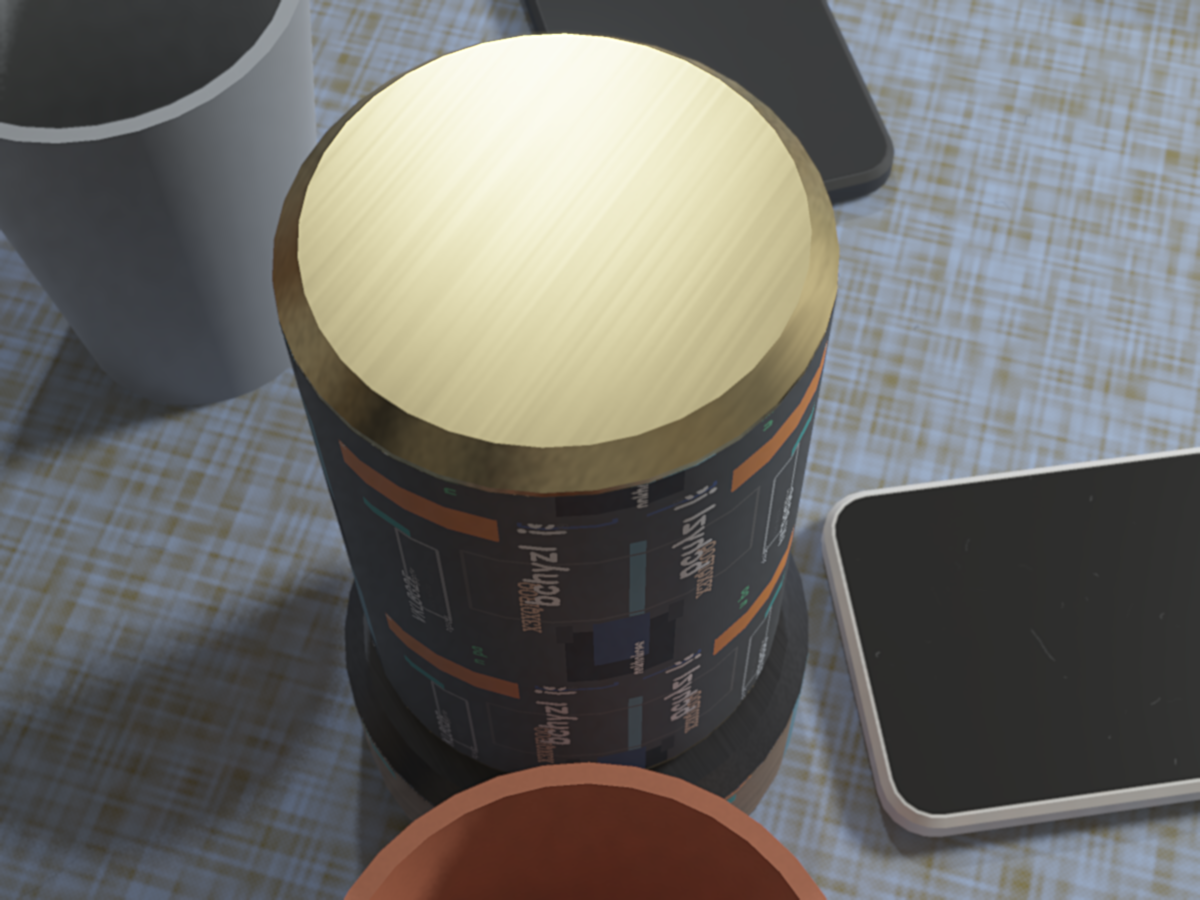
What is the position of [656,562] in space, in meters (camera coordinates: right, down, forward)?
(0.007, 0.015, 0.235)

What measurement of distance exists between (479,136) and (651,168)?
2.3cm

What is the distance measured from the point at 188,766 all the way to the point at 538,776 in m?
0.124

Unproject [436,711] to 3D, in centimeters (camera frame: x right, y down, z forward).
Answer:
(-2.7, 4.3, 29.4)

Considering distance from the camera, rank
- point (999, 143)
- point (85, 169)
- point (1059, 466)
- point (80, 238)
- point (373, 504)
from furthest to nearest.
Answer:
point (999, 143)
point (1059, 466)
point (80, 238)
point (85, 169)
point (373, 504)

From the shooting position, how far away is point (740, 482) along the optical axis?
229 millimetres

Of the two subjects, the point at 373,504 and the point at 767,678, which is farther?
the point at 767,678

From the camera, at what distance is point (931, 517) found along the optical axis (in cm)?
36.2

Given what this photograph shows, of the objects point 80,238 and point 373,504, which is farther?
point 80,238

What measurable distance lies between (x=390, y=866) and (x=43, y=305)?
20.8 centimetres

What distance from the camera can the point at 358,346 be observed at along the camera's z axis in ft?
0.722

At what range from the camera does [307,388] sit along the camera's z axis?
0.226 metres

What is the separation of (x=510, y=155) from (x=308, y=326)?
1.42 inches

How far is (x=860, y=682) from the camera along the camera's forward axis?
34.5 cm

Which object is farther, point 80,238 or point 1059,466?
point 1059,466

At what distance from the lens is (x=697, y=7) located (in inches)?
17.04

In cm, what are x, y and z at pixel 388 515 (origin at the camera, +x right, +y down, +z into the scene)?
(-2.8, 0.9, 23.5)

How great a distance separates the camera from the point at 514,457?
0.699ft

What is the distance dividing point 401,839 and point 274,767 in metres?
0.110

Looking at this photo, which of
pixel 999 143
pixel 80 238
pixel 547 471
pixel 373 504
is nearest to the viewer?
pixel 547 471

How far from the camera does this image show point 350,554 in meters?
0.272

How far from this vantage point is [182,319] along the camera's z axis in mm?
352
